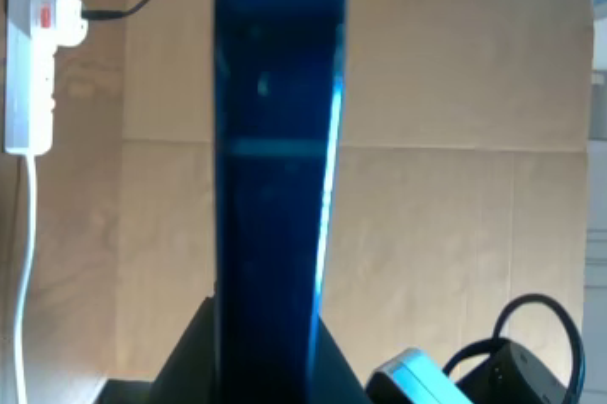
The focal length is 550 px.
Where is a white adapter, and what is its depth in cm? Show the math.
Pixel: (44, 21)
Edges: (8, 42), (77, 44)
Size in pixels = √((77 − 8)² + (44 − 42)²) = 69 px
Physical size ≈ 6.1 cm
Depth = focal length × physical size ÷ size in pixels = 550 × 6.1 ÷ 69 = 48.6 cm
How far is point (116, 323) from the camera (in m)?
0.945
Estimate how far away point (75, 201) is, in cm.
70.7
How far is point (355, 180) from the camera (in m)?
0.905
